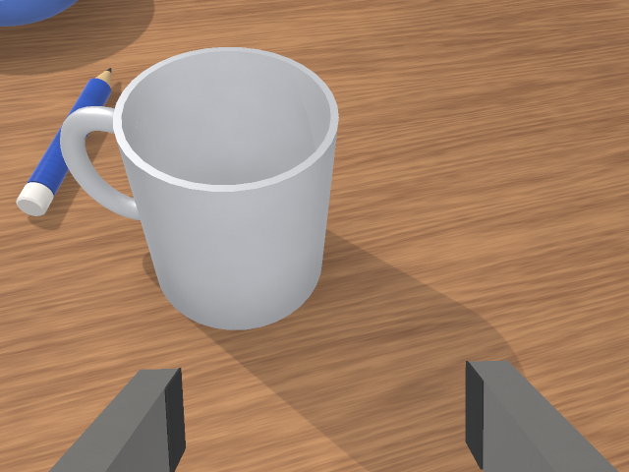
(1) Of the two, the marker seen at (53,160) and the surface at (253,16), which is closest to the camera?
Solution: marker seen at (53,160)
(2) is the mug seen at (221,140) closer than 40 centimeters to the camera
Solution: yes
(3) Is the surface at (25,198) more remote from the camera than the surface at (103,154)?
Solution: no
